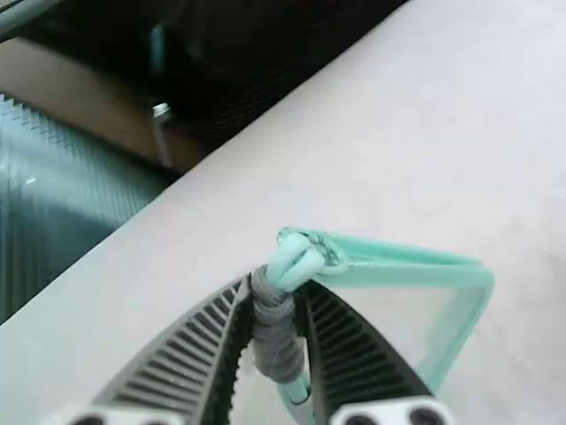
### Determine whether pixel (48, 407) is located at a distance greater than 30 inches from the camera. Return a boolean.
False

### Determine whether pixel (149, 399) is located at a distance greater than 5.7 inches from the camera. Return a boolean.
False

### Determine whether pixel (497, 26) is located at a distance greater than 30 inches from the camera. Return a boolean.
False

